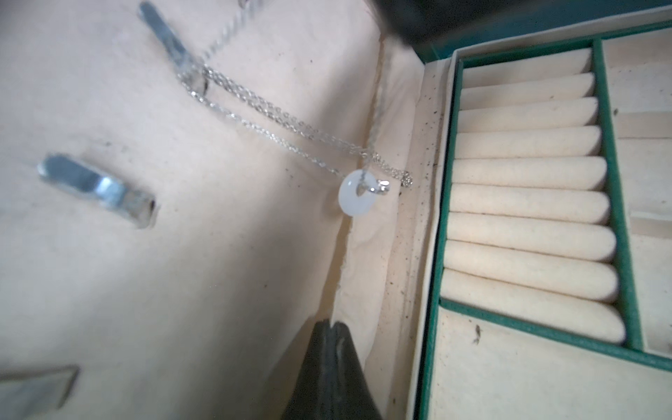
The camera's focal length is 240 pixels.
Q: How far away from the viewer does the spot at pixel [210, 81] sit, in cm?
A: Around 7 cm.
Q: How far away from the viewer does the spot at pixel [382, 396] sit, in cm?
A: Around 14 cm.
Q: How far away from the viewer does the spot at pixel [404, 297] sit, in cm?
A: Around 15 cm.
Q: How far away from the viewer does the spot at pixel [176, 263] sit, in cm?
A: Around 7 cm.
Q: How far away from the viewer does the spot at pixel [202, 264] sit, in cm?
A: Around 7 cm.
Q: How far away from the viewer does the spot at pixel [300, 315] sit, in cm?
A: Around 10 cm.
